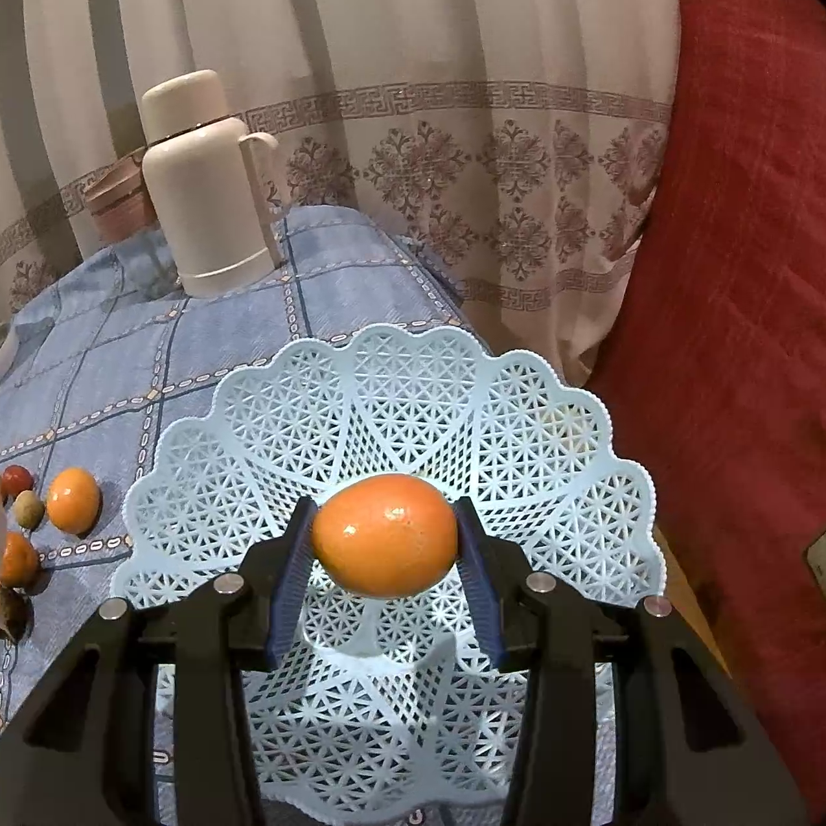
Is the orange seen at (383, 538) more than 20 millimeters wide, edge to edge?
Yes.

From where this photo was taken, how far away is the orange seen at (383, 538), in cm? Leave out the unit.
9.6

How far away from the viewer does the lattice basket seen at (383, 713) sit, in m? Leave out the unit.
0.120

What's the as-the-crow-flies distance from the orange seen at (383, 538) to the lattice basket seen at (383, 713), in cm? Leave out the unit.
8.8

